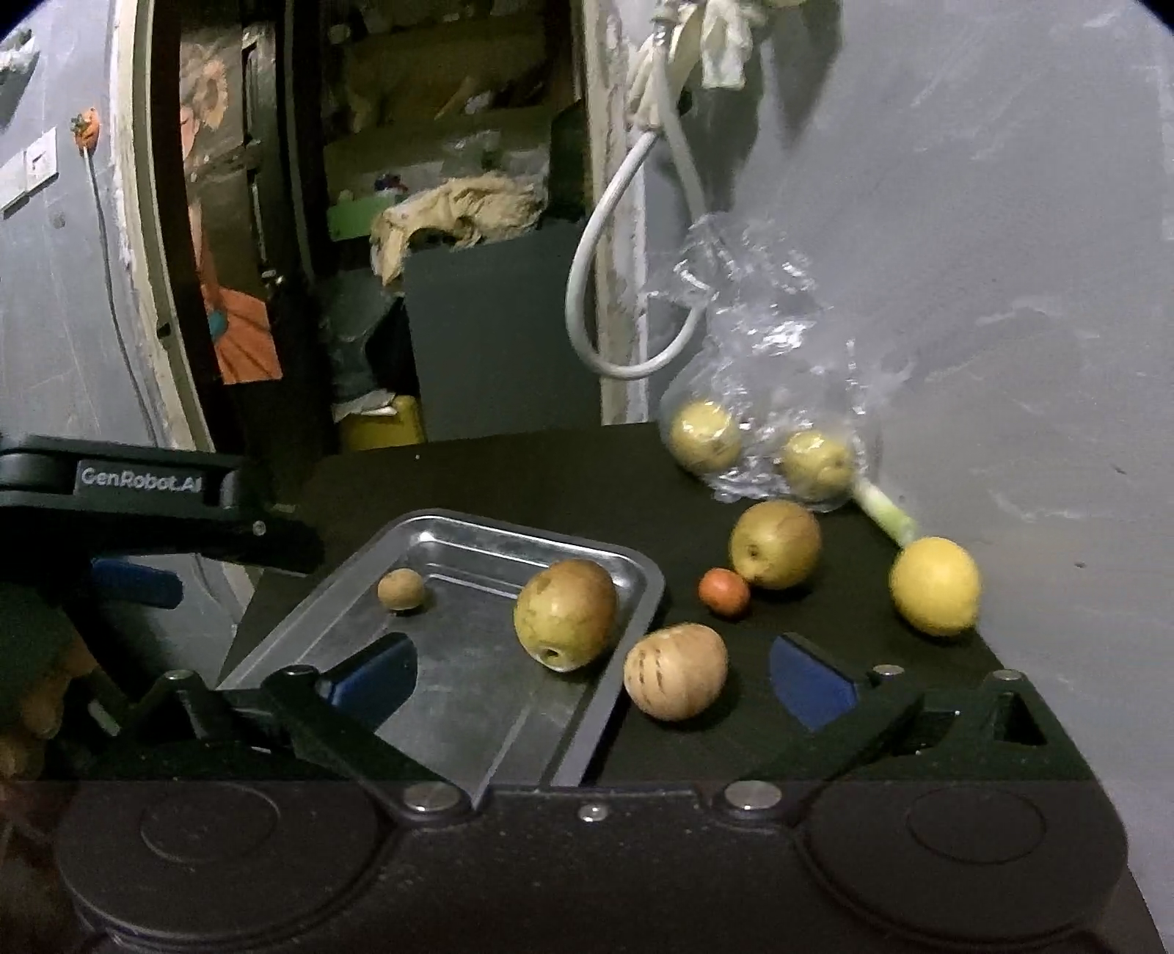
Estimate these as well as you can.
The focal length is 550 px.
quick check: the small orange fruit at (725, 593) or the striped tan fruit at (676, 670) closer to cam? The striped tan fruit is nearer the lens.
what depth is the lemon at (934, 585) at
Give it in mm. Approximately 264 millimetres.
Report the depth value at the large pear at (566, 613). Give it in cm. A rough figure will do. It's 26 centimetres away.
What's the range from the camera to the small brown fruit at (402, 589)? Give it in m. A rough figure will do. Around 0.32 metres.
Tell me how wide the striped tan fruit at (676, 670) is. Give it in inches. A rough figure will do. The striped tan fruit at (676, 670): about 2 inches.
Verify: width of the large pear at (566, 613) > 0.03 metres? Yes
